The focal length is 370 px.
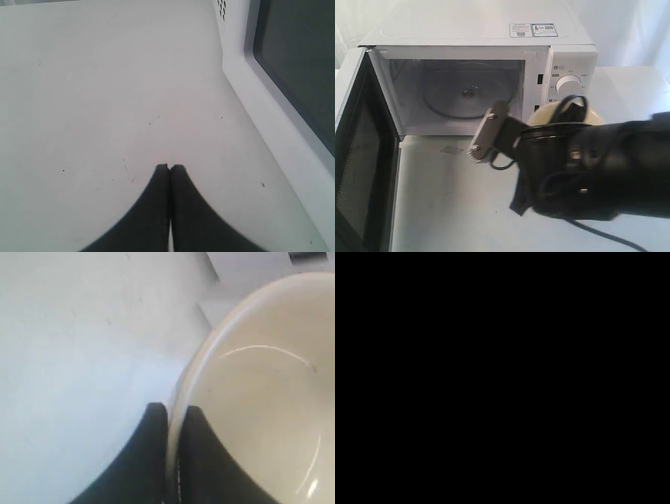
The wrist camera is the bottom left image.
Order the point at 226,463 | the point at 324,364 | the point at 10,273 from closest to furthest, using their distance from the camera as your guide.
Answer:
1. the point at 226,463
2. the point at 324,364
3. the point at 10,273

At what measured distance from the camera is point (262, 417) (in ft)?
0.539

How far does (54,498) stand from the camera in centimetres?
25.7

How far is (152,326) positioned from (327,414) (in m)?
0.164

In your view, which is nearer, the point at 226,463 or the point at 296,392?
the point at 226,463

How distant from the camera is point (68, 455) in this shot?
261mm

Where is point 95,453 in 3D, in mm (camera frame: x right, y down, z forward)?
(-51, 53, 272)

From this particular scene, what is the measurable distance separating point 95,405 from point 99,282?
0.089 metres

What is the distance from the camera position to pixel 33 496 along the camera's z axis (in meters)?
0.249

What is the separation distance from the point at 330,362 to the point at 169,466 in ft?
0.351

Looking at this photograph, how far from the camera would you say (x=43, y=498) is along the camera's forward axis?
25.3 cm

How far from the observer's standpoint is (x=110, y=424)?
0.913 ft

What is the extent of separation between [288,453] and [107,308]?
0.167m

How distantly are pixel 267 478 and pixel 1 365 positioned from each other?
167 mm

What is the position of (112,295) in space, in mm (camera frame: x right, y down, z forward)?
(-41, -62, 274)

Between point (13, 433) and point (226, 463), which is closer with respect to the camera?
point (226, 463)

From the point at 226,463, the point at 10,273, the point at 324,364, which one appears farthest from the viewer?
the point at 10,273

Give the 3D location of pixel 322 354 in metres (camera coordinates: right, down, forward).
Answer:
(0.068, -0.010, 0.161)

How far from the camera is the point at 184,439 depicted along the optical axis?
100 millimetres

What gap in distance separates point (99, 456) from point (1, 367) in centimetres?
9.2

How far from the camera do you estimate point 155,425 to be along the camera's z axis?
110mm

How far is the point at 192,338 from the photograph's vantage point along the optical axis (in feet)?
1.062

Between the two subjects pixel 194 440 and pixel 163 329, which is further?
pixel 163 329
